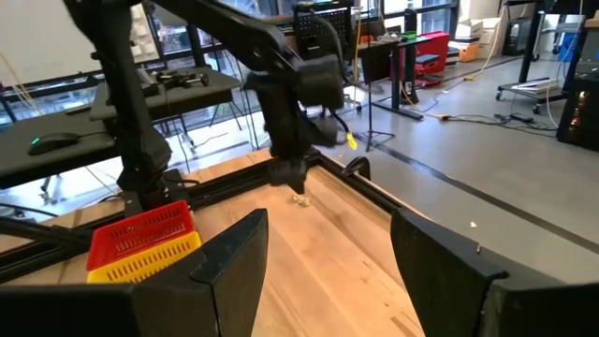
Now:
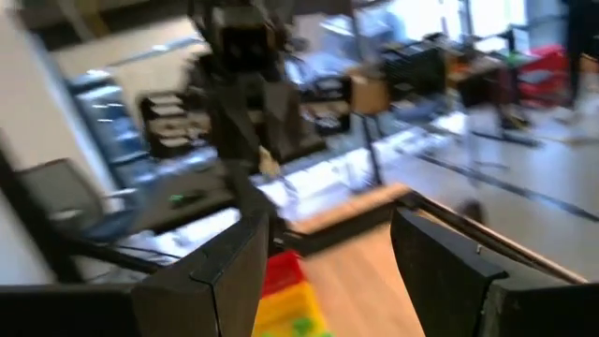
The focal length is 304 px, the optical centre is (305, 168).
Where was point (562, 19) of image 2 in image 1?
[451, 8]
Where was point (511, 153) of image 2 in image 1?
[399, 123]
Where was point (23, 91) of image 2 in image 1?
out of view
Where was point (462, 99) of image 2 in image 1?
[363, 70]
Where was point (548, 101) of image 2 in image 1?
[431, 81]
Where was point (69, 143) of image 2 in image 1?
out of view
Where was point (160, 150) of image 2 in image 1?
moved
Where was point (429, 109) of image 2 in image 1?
hidden
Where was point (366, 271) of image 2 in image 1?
hidden
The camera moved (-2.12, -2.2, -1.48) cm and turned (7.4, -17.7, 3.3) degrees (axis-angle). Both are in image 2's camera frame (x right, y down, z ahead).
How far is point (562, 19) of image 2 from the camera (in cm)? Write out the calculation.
In image 1: (451, 8)
Lens distortion: small
Corrected for the turn = (451, 8) rotated by (-7.4, 17.7, -3.3) degrees = (564, 15)
Disparity in y = 15 − 19 = -4 px, too small to triangulate
Depth ≈ 320.0 cm
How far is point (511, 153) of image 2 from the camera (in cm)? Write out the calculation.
In image 1: (399, 123)
Lens distortion: small
Corrected for the turn = (399, 123) rotated by (-7.4, 17.7, -3.3) degrees = (513, 150)
Disparity in y = 150 − 153 = -3 px, too small to triangulate
Depth ≈ 275.9 cm
